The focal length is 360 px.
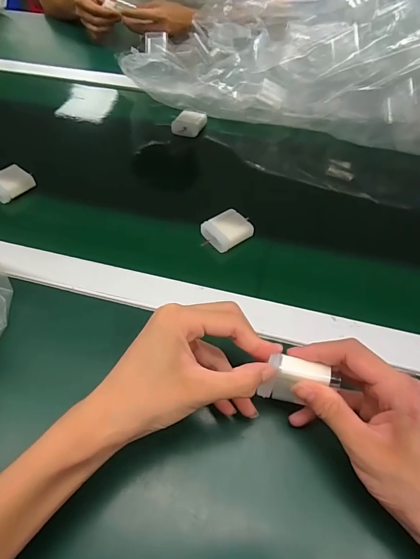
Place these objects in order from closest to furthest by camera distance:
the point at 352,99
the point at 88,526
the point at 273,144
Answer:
the point at 88,526 → the point at 352,99 → the point at 273,144

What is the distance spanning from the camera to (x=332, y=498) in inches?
10.51

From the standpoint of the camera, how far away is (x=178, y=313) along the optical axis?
0.245m

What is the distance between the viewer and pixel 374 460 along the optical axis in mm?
226

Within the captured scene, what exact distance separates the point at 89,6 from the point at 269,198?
52.6 centimetres

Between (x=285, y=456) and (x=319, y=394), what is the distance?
70 millimetres

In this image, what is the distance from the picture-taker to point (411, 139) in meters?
0.531

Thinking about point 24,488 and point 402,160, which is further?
point 402,160

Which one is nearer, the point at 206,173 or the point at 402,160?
the point at 402,160

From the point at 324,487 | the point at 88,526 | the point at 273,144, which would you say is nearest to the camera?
the point at 88,526

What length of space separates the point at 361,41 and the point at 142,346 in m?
0.556

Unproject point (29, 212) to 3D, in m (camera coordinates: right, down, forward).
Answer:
(-0.250, -0.094, 0.500)

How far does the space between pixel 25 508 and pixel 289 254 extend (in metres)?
0.596

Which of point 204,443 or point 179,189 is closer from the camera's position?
point 204,443

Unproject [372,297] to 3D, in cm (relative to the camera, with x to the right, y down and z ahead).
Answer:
(30.3, 3.3, 67.1)

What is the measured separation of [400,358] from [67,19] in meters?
1.033

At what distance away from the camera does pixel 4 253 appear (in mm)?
339

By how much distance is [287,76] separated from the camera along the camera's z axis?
1.861 ft

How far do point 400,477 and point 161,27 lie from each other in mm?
826

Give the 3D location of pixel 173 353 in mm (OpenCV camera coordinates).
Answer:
(-24, 49, 239)

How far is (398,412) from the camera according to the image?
0.726 ft

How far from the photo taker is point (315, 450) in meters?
0.283

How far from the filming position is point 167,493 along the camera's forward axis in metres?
0.268
